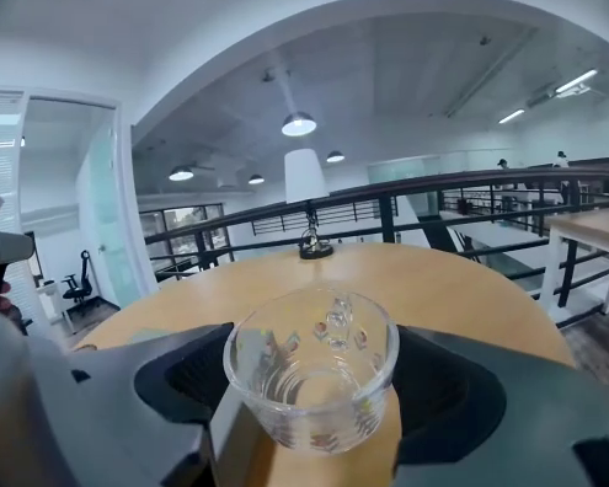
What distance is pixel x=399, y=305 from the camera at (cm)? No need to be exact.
I'd estimate 29 cm.
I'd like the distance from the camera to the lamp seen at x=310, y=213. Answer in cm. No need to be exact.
Depth: 65 cm.
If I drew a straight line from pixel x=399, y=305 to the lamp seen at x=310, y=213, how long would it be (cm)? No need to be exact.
approx 45 cm
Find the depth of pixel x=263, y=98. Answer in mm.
I'd estimate 2962 mm.
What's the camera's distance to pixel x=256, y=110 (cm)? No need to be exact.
Somewhere near 327 cm.
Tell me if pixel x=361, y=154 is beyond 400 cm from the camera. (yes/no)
yes
